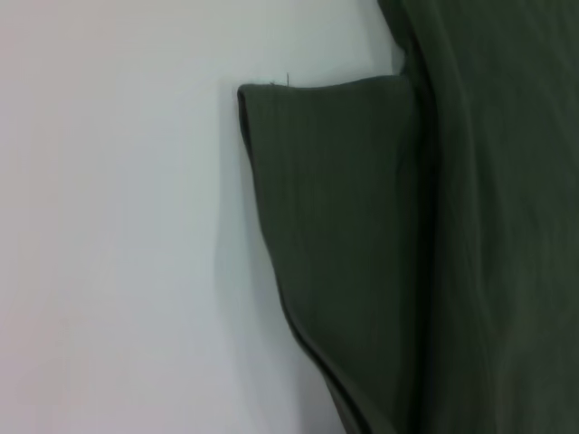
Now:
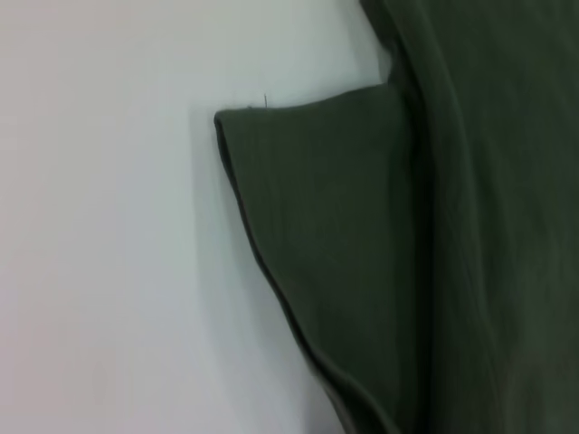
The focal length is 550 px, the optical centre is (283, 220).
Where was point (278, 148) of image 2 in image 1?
[297, 125]
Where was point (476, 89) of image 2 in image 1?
[481, 90]
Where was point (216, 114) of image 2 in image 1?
[240, 87]
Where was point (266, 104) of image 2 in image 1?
[288, 82]
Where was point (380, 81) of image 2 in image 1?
[393, 73]
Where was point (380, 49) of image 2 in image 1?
[394, 43]
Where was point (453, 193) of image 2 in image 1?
[459, 181]
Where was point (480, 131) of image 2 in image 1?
[484, 128]
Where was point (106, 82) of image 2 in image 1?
[137, 47]
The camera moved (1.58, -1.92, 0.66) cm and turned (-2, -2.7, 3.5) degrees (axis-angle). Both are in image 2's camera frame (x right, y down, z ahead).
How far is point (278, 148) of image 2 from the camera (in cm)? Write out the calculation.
In image 1: (297, 125)
Lens distortion: small
Without the rotation = (297, 125) rotated by (2, 2.7, -3.5) degrees = (317, 103)
Parallax in y = 103 - 148 = -45 px
Pixels from centre = 103 - 220 = -117 px
Depth = (focal length × move down - pixels from centre × move ahead) / parallax = (550 × (-1.92) - (-117) × 0.66) / (-45) = (-1056 - (-77.22)) / (-45) = -978.78 / (-45) = 21.8 cm
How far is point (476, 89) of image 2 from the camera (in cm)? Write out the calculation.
In image 1: (481, 90)
Lens distortion: small
Without the rotation = (481, 90) rotated by (2, 2.7, -3.5) degrees = (504, 54)
Parallax in y = 54 - 89 = -35 px
Pixels from centre = 54 - 220 = -166 px
Depth = (focal length × move down - pixels from centre × move ahead) / parallax = (550 × (-1.92) - (-166) × 0.66) / (-35) = (-1056 - (-109.56)) / (-35) = -946.44 / (-35) = 27.0 cm
